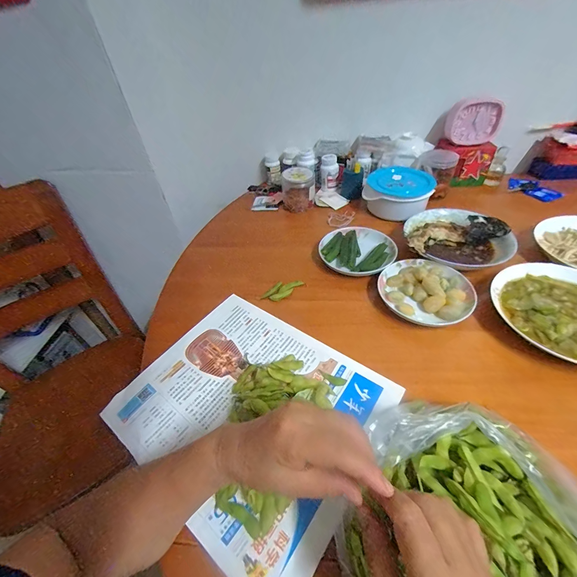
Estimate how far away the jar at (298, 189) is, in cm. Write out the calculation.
Opposite edges: (297, 166), (297, 212)
Real span ~ 12.3 cm
Span in the image = 212 - 166 = 46 px
Focal length ~ 280 px
Depth = focal length * real span / span in the image = 280 * 12.3 / 46 = 74.9 cm
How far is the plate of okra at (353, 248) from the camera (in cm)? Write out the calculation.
Opposite edges: (318, 251), (397, 251)
Real span ~ 17.1 cm
Span in the image = 397 - 318 = 79 px
Depth = focal length * real span / span in the image = 280 * 17.1 / 79 = 60.6 cm
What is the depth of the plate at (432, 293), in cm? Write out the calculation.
Opposite edges: (378, 278), (475, 308)
Real span ~ 17.8 cm
Span in the image = sqrt((475 - 378)**2 + (308 - 278)**2) = 102 px
Depth = focal length * real span / span in the image = 280 * 17.8 / 102 = 48.9 cm
